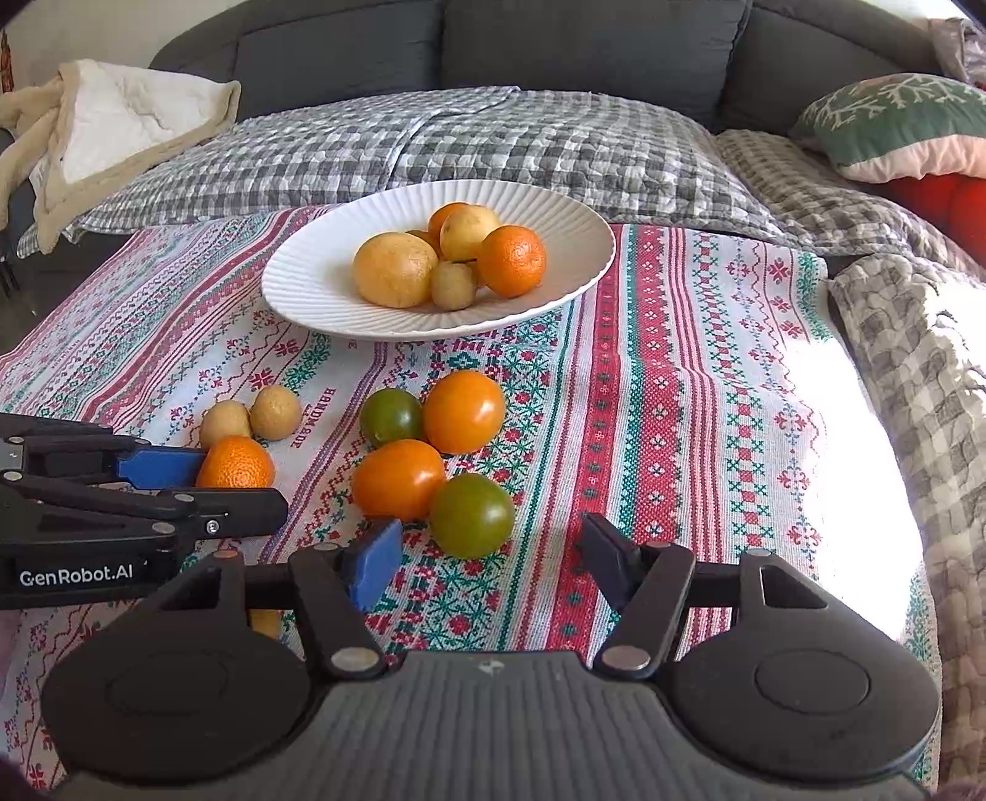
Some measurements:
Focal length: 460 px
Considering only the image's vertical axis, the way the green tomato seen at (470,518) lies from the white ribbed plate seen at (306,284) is down.
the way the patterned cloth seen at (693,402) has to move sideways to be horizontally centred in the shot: left.
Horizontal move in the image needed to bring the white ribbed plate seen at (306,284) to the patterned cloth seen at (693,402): right.
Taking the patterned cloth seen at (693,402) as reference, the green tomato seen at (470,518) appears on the left side in the photo.
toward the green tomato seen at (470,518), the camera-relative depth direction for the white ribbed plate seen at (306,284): closer
